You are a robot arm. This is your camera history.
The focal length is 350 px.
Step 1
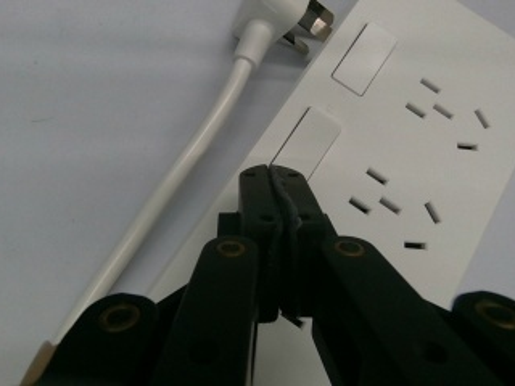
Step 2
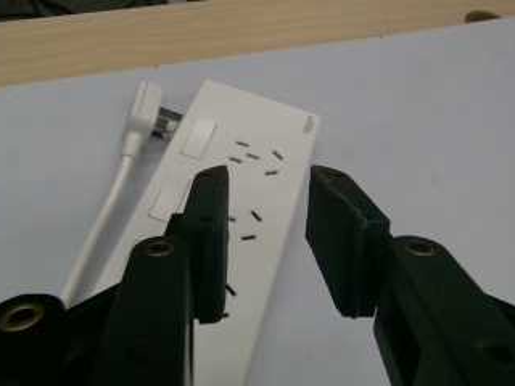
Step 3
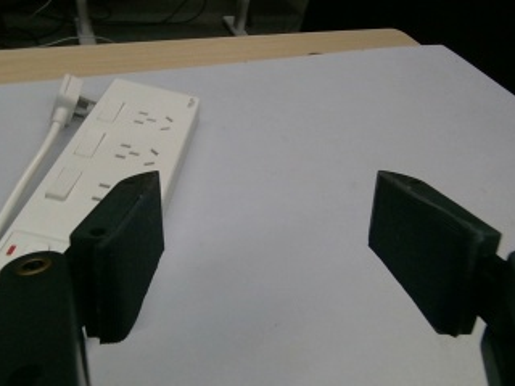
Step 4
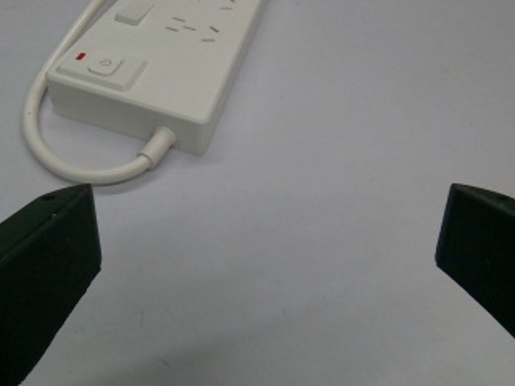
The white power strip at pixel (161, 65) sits 191 mm from the camera.
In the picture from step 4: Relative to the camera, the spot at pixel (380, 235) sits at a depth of 184 mm.
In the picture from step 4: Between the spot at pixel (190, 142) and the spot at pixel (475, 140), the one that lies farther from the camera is the spot at pixel (475, 140).
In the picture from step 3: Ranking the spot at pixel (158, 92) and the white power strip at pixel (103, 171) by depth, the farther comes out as the spot at pixel (158, 92).
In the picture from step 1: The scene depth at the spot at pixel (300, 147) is 122 mm.
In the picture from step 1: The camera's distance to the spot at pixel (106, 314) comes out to 59 mm.
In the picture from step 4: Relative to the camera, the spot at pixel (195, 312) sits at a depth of 142 mm.
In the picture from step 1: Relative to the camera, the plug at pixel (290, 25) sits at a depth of 130 mm.
